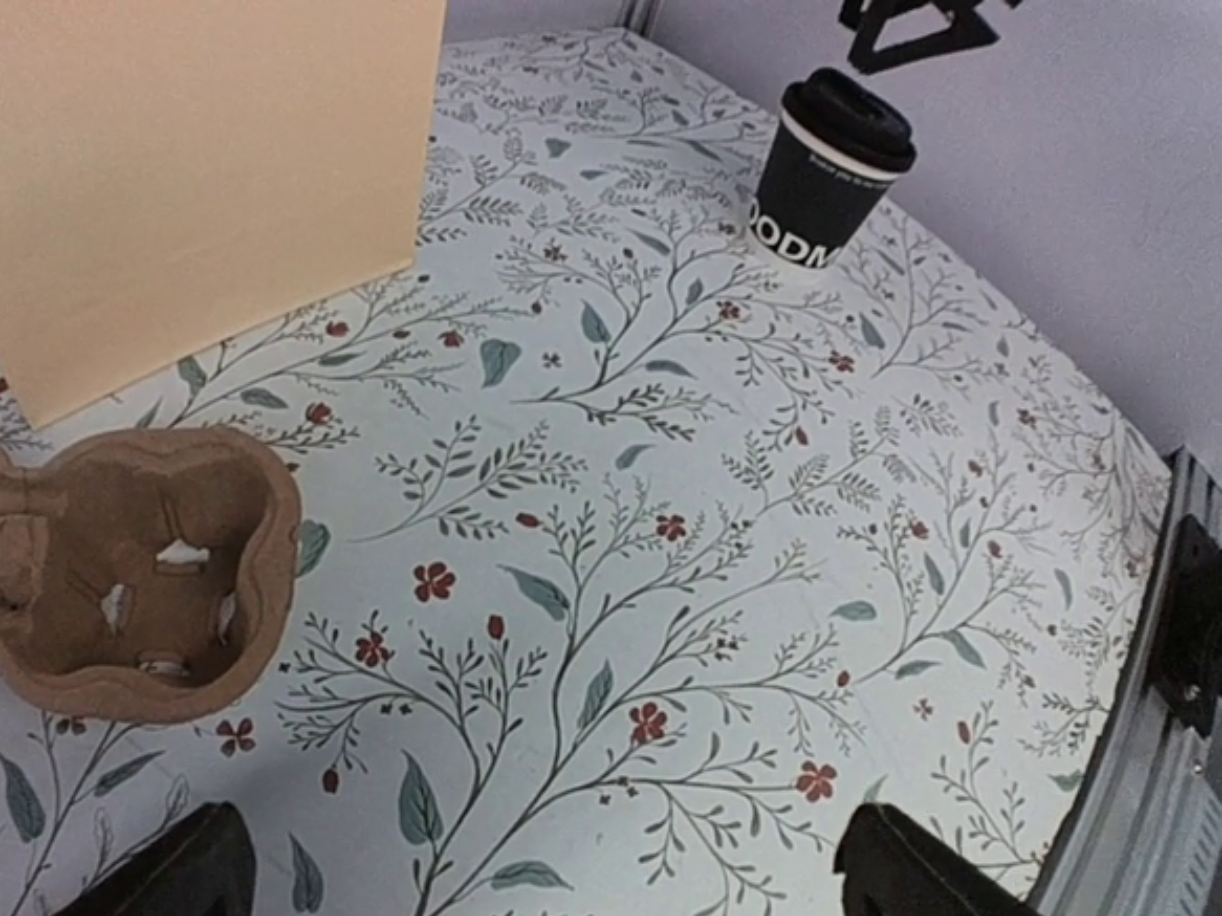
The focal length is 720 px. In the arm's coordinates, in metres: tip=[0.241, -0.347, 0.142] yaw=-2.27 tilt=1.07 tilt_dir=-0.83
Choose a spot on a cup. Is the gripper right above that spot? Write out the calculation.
Cup: pixel (841, 145)
Where the gripper would land: (453, 894)
Offset right in the picture ≈ 0.179 m
Offset up in the picture ≈ 0.348 m
Picture right, in the arm's axes = (cos(yaw), sin(yaw)) = (cos(-2.27), sin(-2.27)) = (-0.644, -0.765)
Picture up, in the arm's axes = (-sin(yaw), cos(yaw)) = (0.765, -0.644)
Move = offset right × picture right + offset up × picture up = 0.179 × (-0.644, -0.765) + 0.348 × (0.765, -0.644) = (0.151, -0.361) m
New position = tip + move = (0.241, -0.347) + (0.151, -0.361) = (0.392, -0.708) m
Length of the move = √(0.151² + (-0.361)²) = 0.391 m
Lined up (within 0.02 m)? 0.391 ≥ 0.02, so no
